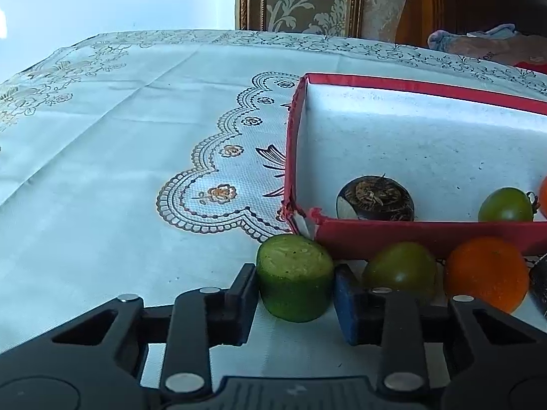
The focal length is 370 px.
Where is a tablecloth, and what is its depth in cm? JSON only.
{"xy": [99, 160], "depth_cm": 25.5}
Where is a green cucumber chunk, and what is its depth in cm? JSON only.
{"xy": [294, 283], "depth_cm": 13.7}
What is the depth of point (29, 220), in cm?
19.4
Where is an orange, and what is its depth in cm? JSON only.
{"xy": [486, 281], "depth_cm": 14.4}
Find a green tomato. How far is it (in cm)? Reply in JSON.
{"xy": [400, 269], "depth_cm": 15.0}
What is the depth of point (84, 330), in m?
0.076
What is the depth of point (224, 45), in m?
0.537
